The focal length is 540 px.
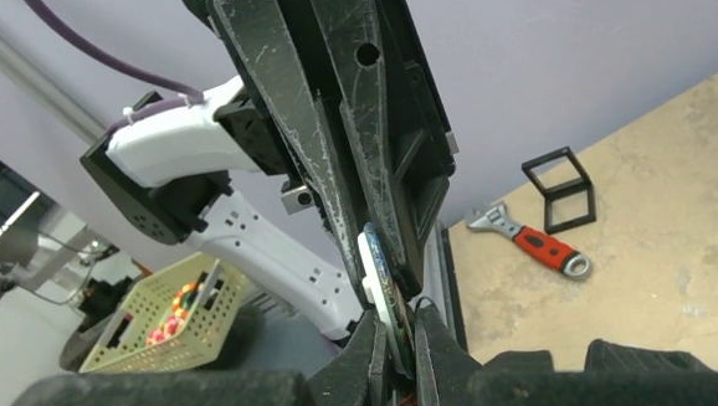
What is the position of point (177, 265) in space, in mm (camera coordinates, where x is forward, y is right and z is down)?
(1080, -346, 118)

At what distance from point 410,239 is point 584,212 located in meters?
0.589

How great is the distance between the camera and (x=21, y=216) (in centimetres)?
132.0

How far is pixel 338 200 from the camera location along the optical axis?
169 millimetres

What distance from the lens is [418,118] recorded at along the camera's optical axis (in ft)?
0.687

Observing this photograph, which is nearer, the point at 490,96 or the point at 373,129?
the point at 373,129

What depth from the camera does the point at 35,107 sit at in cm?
91.3

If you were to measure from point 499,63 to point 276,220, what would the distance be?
1.448 feet

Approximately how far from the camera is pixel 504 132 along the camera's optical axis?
797 millimetres

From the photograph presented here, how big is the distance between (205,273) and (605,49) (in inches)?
29.80

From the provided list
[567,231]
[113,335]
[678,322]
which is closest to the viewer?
[678,322]

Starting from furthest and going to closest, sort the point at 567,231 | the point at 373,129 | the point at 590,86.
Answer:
1. the point at 590,86
2. the point at 567,231
3. the point at 373,129

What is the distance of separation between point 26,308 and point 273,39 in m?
3.151

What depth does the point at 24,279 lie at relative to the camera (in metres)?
1.258

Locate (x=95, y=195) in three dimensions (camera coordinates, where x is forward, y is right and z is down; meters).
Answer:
(1.046, -0.485, -0.015)

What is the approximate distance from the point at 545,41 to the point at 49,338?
2.922m

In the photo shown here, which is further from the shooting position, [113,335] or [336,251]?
[113,335]

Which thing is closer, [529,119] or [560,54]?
[560,54]

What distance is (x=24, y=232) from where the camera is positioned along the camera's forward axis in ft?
4.344

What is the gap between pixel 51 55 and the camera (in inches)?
29.92

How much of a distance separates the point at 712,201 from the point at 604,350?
11.39 inches

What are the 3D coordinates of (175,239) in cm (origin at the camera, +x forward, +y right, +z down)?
(53.6, -17.3, 3.4)

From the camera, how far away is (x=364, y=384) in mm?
85
